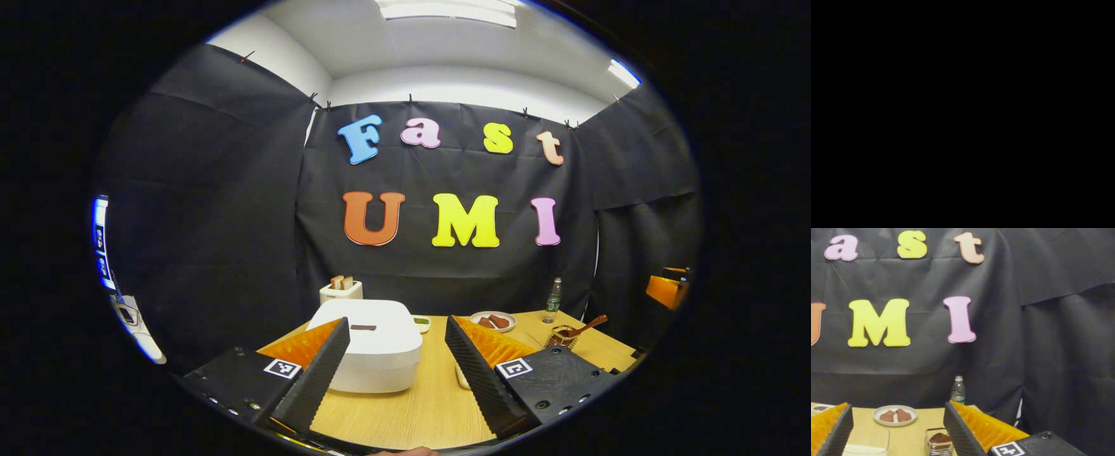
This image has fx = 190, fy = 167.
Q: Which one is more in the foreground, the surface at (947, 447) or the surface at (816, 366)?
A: the surface at (947, 447)
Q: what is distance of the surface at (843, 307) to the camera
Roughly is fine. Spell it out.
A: eight hundred sixty-one millimetres
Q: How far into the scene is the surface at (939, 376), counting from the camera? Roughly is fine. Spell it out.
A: one thousand thirty-six millimetres
